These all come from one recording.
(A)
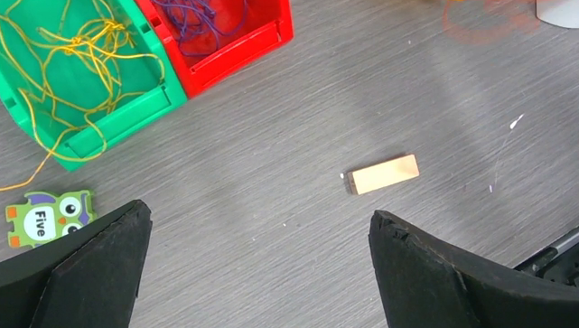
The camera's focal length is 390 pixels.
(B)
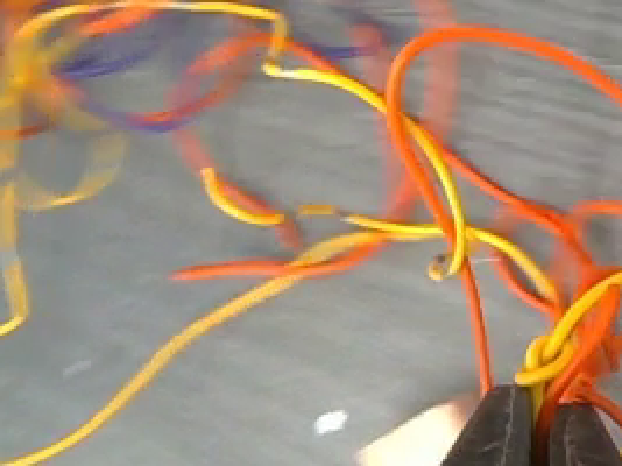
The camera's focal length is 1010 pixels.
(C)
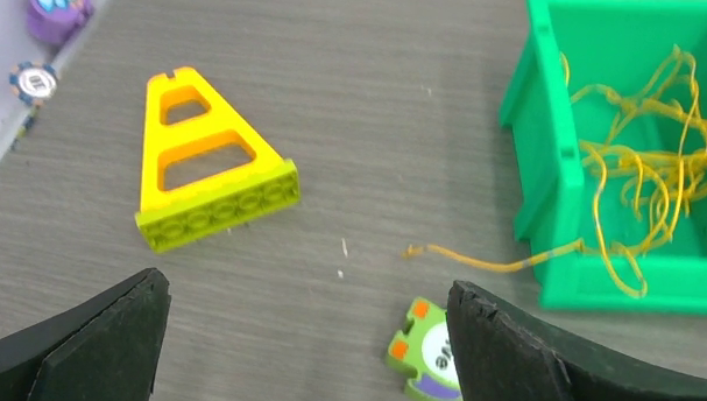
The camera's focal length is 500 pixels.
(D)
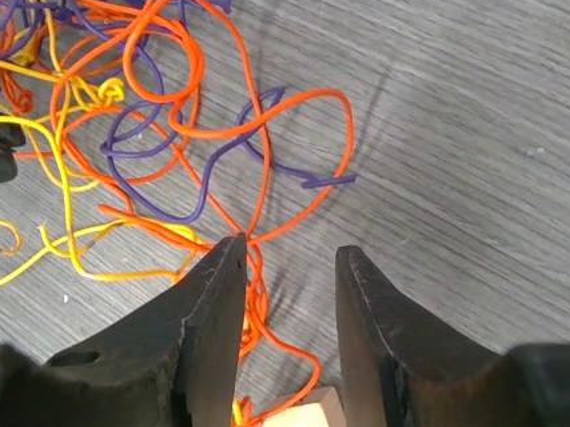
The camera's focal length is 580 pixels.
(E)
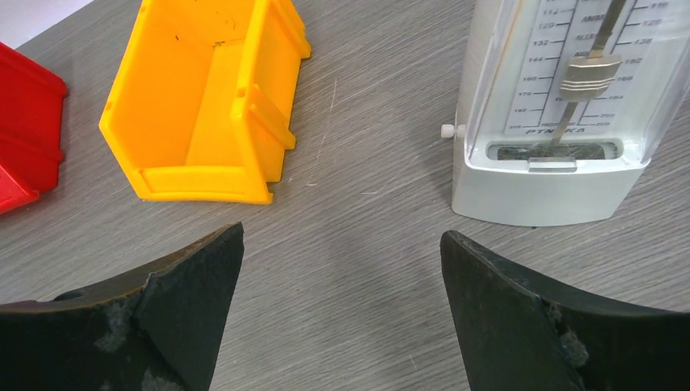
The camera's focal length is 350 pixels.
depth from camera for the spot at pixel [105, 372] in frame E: 6.7 centimeters
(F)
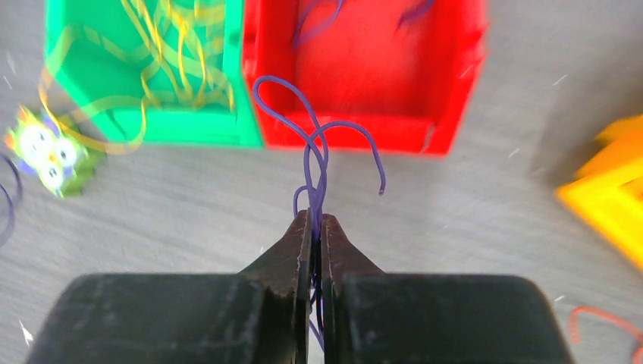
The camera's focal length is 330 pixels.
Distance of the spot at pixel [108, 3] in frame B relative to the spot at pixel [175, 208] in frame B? 5.3 centimeters
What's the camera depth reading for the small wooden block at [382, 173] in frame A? 41.7 centimeters
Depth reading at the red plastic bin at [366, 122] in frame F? 19.9 centimeters
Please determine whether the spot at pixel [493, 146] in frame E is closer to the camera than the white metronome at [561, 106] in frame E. no
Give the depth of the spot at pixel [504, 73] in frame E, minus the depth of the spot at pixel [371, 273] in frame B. -8.8 centimeters
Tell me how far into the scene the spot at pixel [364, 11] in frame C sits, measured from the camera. 43.1 centimeters
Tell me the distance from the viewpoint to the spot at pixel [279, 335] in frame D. 20.7 centimeters
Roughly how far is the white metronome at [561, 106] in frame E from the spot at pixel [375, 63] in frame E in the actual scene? 17.9 centimeters
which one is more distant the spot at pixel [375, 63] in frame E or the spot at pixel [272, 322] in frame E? the spot at pixel [375, 63] in frame E
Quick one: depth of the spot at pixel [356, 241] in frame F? 25.0 centimeters
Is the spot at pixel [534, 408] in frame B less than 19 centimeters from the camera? yes
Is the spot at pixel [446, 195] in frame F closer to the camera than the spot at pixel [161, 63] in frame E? yes
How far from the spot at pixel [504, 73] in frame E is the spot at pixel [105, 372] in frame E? 15.2 centimeters
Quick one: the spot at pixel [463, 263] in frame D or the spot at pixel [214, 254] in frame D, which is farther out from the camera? the spot at pixel [463, 263] in frame D
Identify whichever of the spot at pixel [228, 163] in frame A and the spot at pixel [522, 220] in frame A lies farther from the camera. the spot at pixel [522, 220] in frame A
